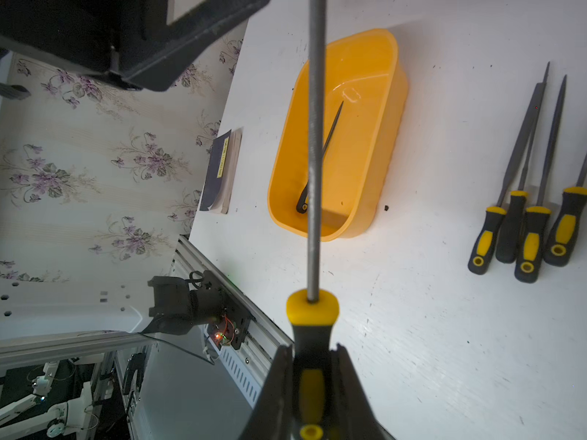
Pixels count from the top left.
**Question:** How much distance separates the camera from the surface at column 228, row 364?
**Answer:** That's 18.7 inches.

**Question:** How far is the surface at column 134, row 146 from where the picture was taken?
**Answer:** Close to 24.4 inches.

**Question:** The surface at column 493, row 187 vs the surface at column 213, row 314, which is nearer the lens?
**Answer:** The surface at column 493, row 187, it seems.

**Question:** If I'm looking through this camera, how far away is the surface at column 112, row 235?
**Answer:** Approximately 25.0 inches.

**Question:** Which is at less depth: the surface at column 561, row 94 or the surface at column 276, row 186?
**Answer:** The surface at column 561, row 94 is in front.

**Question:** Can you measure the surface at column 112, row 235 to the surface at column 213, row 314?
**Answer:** About 14.1 inches apart.

